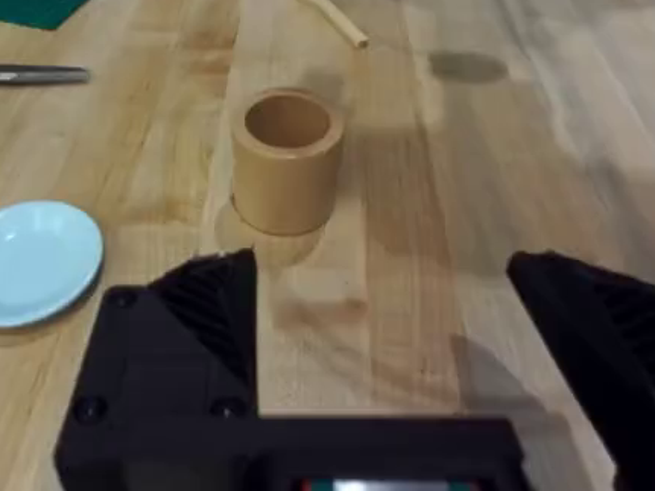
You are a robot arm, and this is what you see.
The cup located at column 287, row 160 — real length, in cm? 7.9 cm.
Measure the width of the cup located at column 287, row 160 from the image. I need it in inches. 2.1 in.
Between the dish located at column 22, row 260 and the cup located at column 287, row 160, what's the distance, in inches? 5.8 in.
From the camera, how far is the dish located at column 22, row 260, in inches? 11.3 in.
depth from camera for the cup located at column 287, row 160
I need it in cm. 26.3 cm.
